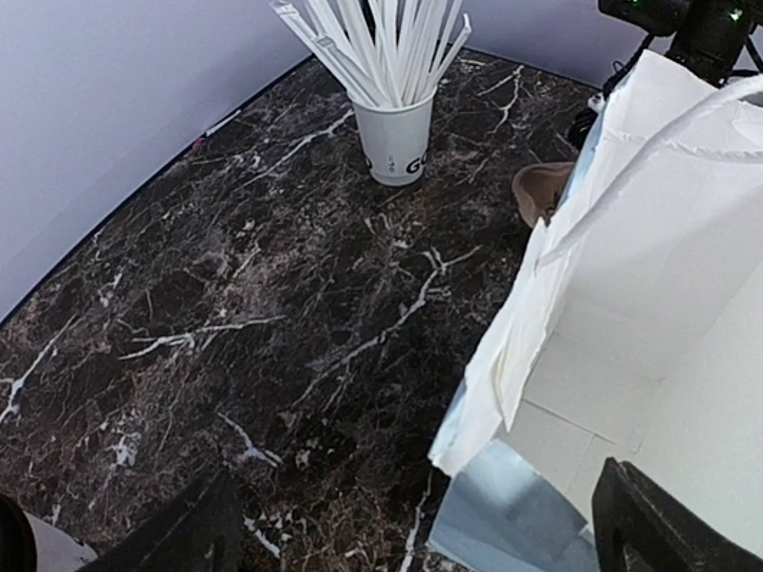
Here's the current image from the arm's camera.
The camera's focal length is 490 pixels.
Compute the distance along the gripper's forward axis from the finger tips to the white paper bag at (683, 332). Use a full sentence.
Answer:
The gripper's remaining advance to be level with the white paper bag is 20.1 cm.
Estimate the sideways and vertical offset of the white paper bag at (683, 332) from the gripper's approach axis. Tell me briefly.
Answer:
Move 19.8 cm right and 10.5 cm down.
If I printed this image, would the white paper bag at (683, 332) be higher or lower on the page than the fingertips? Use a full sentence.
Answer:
The white paper bag at (683, 332) is higher in the image.
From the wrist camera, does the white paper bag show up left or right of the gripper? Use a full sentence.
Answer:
Relative to the gripper, the white paper bag is on the right.
